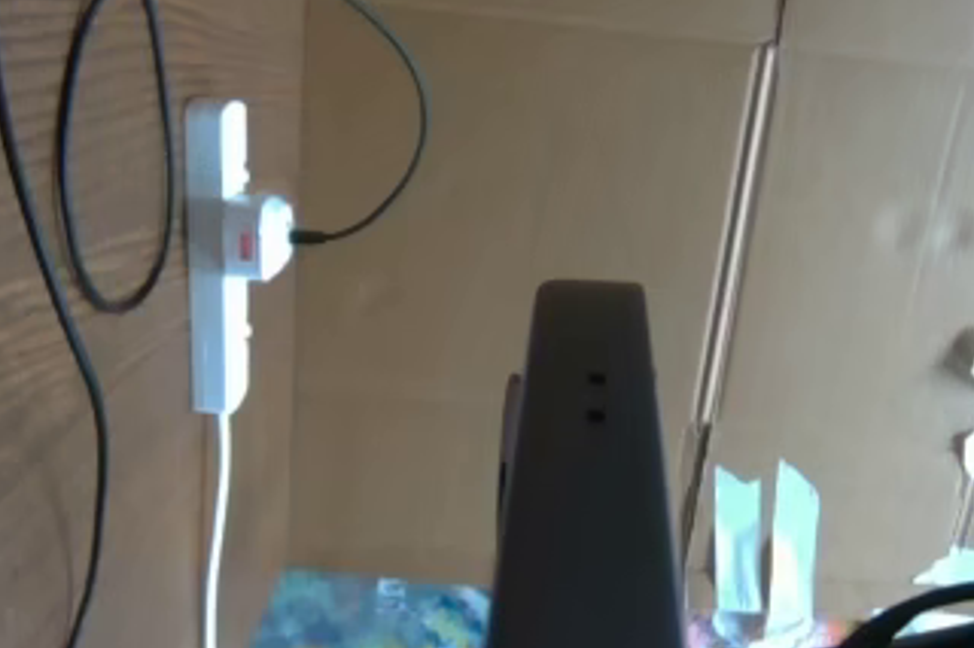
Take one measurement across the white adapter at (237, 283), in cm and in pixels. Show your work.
Physical size ≈ 20.4 cm
Edge pixels: (237, 101), (237, 406)
Size in the image = 406 - 101 = 305 px
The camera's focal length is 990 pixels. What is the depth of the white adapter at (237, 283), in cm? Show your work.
Depth = focal length × physical size / size in the image = 990 × 20.4 / 305 = 66.2 cm
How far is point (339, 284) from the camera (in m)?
1.008
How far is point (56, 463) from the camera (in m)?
0.461
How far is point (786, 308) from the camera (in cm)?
100.8
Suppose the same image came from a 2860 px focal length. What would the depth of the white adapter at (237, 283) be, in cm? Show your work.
Depth = focal length × physical size / size in the image = 2860 × 20.4 / 305 = 191.3 cm
